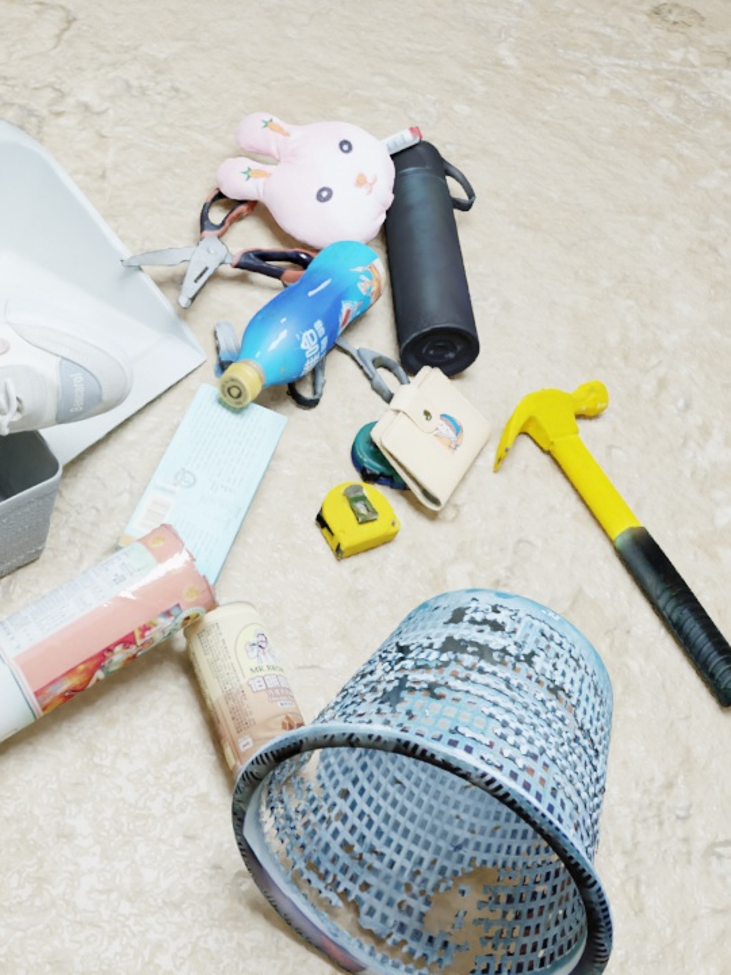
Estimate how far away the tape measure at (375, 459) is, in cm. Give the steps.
Edges: (366, 423), (399, 490)
True size parallel to the image plane ≈ 6.1 cm
Size in the image = sqrt((399 - 366)^2 + (490 - 423)^2) = 75 px
Focal length ≈ 1240 px
Distance = focal length * true size / size in the image = 1240 * 6.1 / 75 = 100.9 cm
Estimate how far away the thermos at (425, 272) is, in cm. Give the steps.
Edges: (428, 142), (432, 367)
True size parallel to the image plane ≈ 20.2 cm
Size in the image = sqrt((432 - 428)^2 + (367 - 142)^2) = 225 px
Distance = focal length * true size / size in the image = 1240 * 20.2 / 225 = 111.3 cm
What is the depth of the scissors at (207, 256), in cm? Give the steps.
Edges: (123, 264), (314, 252)
True size parallel to the image plane ≈ 16.8 cm
Size in the image = sqrt((314 - 123)^2 + (264 - 252)^2) = 191 px
Distance = focal length * true size / size in the image = 1240 * 16.8 / 191 = 109.1 cm
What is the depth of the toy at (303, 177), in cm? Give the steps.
Edges: (216, 180), (394, 180)
True size parallel to the image plane ≈ 16.1 cm
Size in the image = 394 - 216 = 178 px
Distance = focal length * true size / size in the image = 1240 * 16.1 / 178 = 112.2 cm
